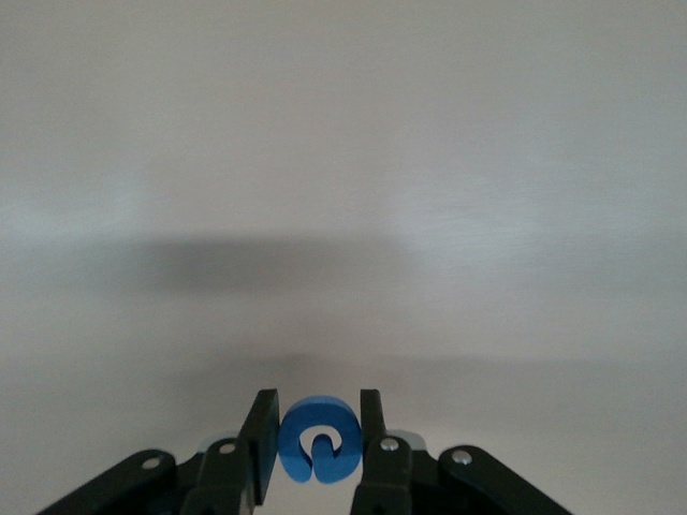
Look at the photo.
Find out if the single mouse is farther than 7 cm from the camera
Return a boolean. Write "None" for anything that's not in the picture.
None
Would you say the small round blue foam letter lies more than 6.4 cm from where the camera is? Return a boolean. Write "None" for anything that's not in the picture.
true
